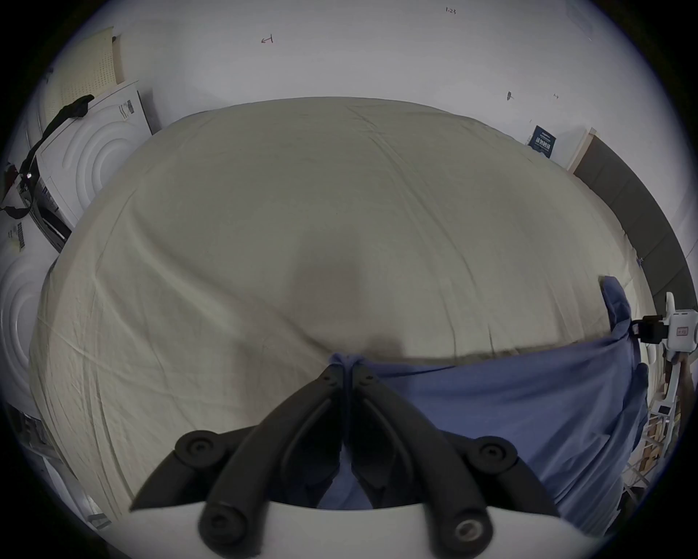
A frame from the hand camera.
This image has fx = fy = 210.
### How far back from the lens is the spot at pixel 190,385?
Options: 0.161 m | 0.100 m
0.100 m

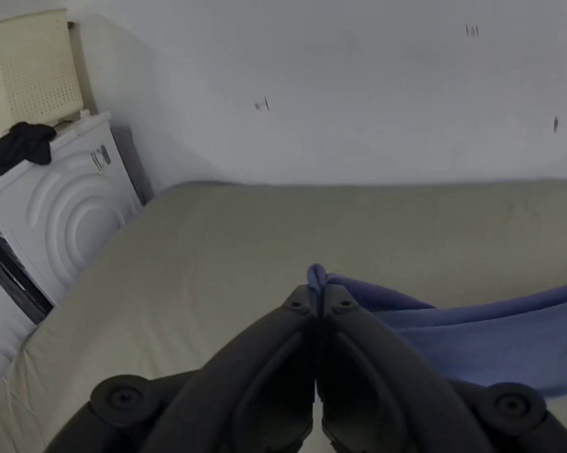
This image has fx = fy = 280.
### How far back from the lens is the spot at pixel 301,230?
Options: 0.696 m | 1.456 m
0.696 m

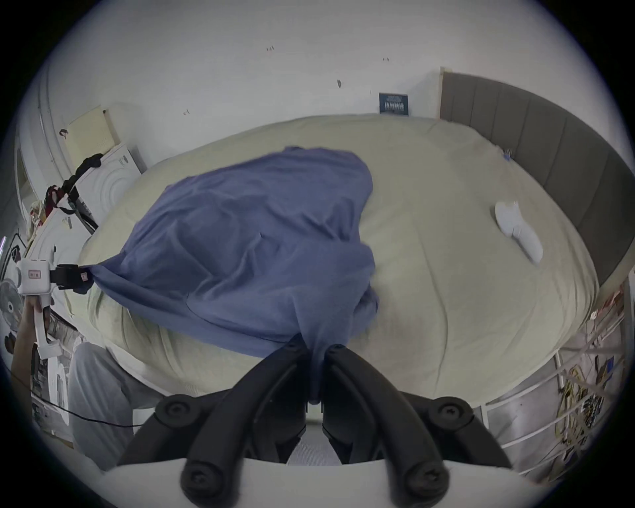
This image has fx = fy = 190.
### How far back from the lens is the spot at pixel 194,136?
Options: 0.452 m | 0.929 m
0.929 m

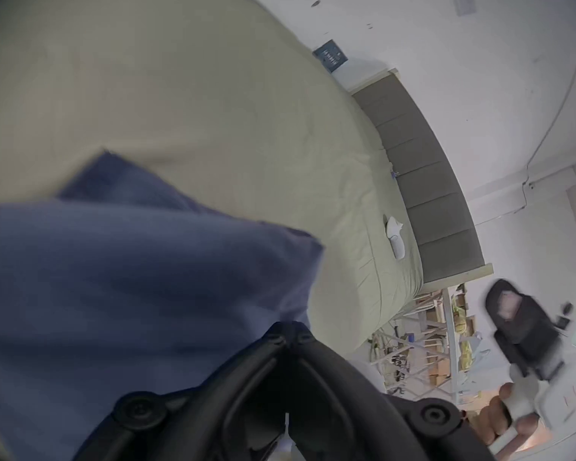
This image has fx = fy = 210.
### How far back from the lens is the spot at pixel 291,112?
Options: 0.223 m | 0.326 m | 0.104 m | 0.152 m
0.326 m

